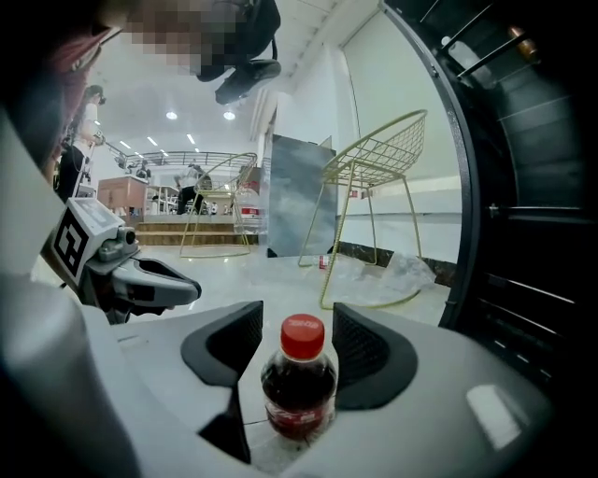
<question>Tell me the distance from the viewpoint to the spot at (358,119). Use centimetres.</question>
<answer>I'd estimate 102.6 centimetres.</answer>
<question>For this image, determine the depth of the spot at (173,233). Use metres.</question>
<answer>I'd estimate 1.092 metres.</answer>
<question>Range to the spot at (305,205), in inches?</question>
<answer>It's roughly 37.5 inches from the lens.</answer>
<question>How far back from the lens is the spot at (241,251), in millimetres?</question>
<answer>The depth is 1028 millimetres.</answer>
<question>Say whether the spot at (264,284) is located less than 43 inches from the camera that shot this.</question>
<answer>yes</answer>
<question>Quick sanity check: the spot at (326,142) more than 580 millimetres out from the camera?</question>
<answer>yes</answer>
